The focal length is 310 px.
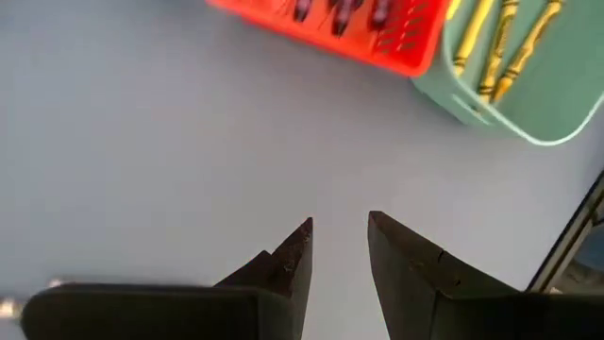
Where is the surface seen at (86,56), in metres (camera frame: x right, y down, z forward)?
(-0.124, -0.066, 0.171)

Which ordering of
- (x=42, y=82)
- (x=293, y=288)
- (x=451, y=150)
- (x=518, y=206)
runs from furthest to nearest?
(x=518, y=206), (x=451, y=150), (x=42, y=82), (x=293, y=288)

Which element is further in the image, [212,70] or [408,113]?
[408,113]

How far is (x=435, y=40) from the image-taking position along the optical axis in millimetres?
149

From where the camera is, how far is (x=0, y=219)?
6.97 inches

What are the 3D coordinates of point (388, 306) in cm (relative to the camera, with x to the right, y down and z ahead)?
(2.3, 3.7, 8.4)

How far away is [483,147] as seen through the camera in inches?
9.03

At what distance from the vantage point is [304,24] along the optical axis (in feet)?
0.612

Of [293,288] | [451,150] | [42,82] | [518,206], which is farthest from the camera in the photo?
[518,206]

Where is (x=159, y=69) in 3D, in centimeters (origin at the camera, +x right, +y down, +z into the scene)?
(-8.6, -6.1, 18.0)

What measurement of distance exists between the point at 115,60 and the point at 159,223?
0.100 m

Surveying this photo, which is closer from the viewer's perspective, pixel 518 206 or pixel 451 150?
pixel 451 150

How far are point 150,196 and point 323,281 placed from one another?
131mm

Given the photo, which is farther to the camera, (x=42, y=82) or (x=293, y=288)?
(x=42, y=82)

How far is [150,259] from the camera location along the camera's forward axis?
0.197 meters

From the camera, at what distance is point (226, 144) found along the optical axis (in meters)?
0.194

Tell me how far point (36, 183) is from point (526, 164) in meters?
0.338

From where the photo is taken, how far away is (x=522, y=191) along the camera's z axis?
243 millimetres

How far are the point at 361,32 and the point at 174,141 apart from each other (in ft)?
0.448

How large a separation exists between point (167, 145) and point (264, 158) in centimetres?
6.0

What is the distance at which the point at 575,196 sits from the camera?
25.5 cm

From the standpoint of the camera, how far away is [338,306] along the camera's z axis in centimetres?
22.9

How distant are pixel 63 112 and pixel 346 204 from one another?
0.182 metres
